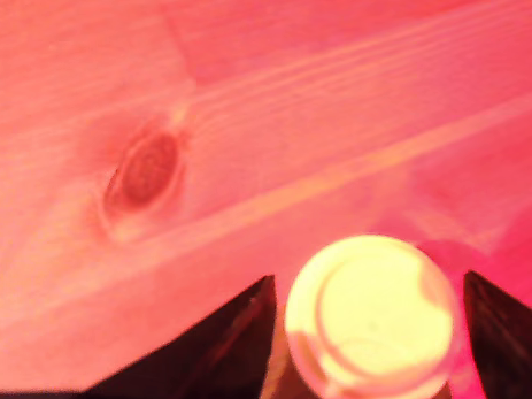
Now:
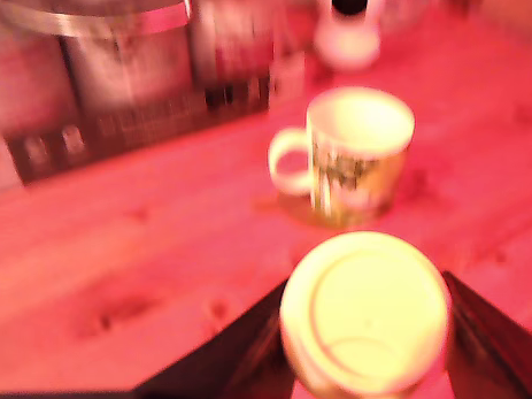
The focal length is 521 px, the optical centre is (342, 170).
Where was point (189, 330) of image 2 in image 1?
out of view
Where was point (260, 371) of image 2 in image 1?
on the gripper
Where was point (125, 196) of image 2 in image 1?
out of view
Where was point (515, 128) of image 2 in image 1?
out of view
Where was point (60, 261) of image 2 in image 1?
out of view
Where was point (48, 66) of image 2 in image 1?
out of view
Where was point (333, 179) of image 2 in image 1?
out of view
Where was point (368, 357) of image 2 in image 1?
moved
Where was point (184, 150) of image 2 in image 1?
out of view
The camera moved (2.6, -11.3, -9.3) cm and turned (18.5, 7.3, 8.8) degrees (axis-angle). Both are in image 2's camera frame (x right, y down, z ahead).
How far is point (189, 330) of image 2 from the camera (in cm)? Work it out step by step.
Same point in image 1: out of view, so can't triangulate
Depth ≈ 31.7 cm
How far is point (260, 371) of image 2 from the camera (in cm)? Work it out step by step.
Same point in image 1: it moves with the camera, so can't triangulate
Depth ≈ 9.6 cm
